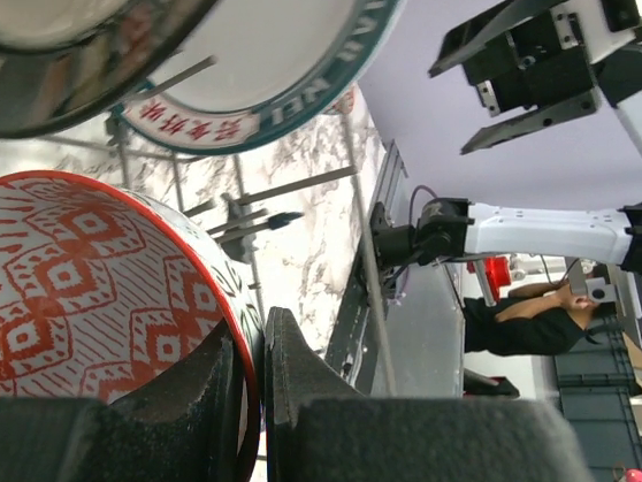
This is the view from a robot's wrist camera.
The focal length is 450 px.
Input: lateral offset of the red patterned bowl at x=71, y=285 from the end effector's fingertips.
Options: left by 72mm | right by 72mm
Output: left by 72mm
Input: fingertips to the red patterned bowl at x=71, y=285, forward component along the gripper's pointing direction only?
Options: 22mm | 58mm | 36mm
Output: 22mm
